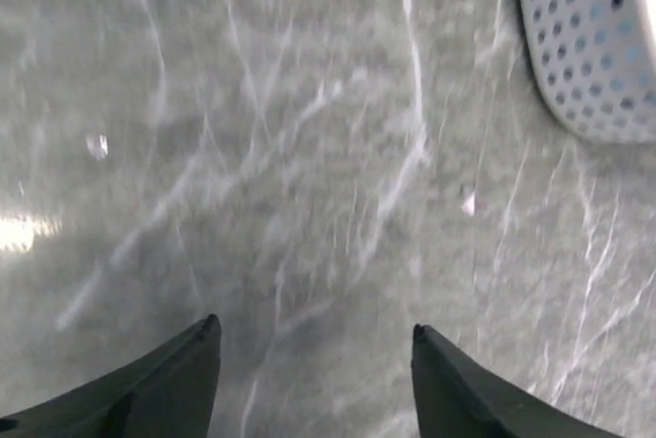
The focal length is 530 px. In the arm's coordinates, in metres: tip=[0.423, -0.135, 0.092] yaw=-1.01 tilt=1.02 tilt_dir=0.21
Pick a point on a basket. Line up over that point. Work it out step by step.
Basket: at (612, 70)
Where the gripper would land: (232, 322)
Offset right in the image ≈ 0.157 m
Offset up in the image ≈ 0.115 m
Image right, in the arm's axes = (cos(yaw), sin(yaw)) = (cos(-1.01), sin(-1.01)) = (0.532, -0.847)
Image up, in the arm's axes = (-sin(yaw), cos(yaw)) = (0.847, 0.532)
Move = offset right × image right + offset up × image up = 0.157 × (0.532, -0.847) + 0.115 × (0.847, 0.532) = (0.181, -0.072) m
Target = tip + move = (0.423, -0.135) + (0.181, -0.072) = (0.604, -0.207) m
Length of the move = √(0.181² + (-0.072)²) = 0.195 m
Lined up before moving (within 0.02 m)? 0.195 ≥ 0.02, so no
